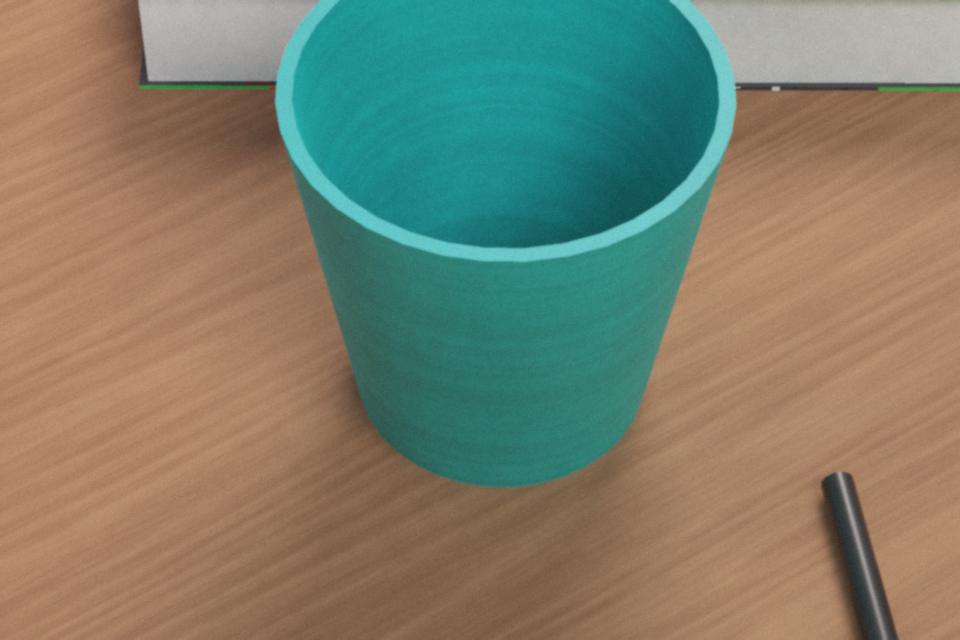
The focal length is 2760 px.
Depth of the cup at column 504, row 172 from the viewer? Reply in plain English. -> The camera is 0.563 meters from the cup at column 504, row 172.
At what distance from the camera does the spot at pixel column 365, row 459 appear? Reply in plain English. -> I'd estimate 0.551 meters.
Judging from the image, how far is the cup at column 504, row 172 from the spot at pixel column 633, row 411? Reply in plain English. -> It comes to 0.056 meters.
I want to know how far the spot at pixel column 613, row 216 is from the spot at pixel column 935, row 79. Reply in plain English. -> Looks like 0.101 meters.
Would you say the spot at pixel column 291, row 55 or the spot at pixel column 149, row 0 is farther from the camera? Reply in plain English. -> The spot at pixel column 149, row 0 is the farther one.
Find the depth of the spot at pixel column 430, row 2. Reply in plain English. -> The camera is 0.533 meters from the spot at pixel column 430, row 2.
